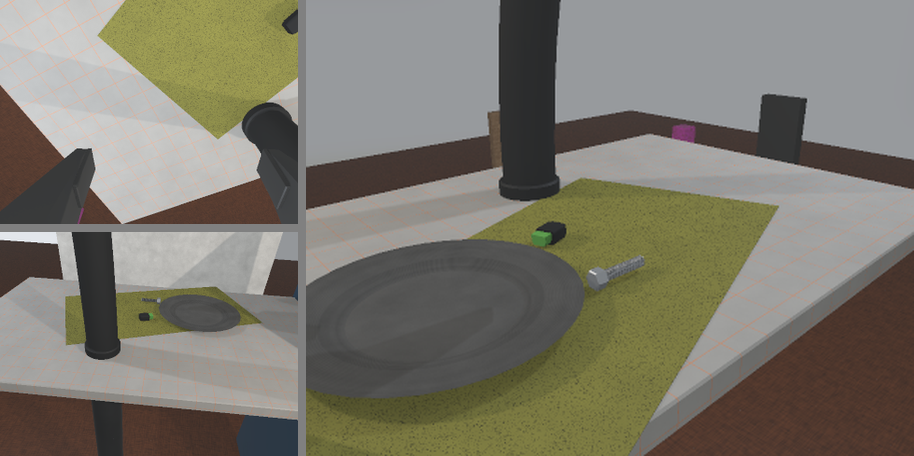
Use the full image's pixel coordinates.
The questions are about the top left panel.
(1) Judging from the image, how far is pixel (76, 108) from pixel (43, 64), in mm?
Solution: My estimate is 99 millimeters.
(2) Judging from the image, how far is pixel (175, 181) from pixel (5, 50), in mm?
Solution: My estimate is 433 millimeters.
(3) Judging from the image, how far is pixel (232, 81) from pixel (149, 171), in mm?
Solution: My estimate is 270 millimeters.
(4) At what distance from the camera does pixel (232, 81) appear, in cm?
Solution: It's 38.6 centimeters away.
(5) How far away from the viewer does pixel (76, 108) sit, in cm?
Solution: Depth: 42.5 centimeters.
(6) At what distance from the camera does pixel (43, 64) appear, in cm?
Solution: I'd say 38.3 centimeters.
